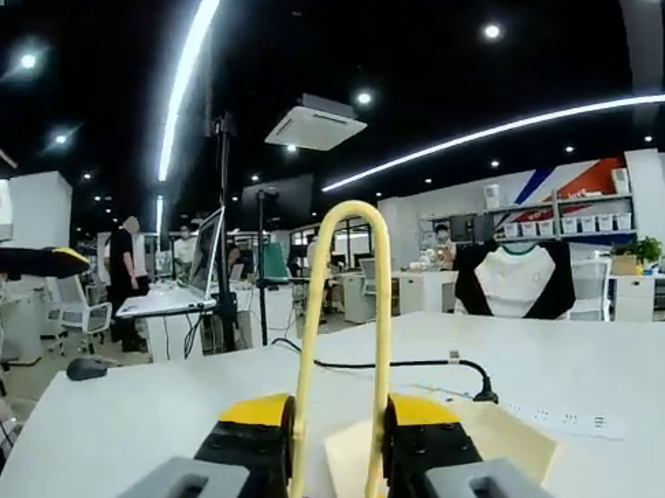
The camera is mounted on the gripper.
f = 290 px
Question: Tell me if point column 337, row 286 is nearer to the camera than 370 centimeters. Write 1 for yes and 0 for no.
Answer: 0

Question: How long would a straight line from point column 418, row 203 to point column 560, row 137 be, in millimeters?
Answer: 3217 millimeters

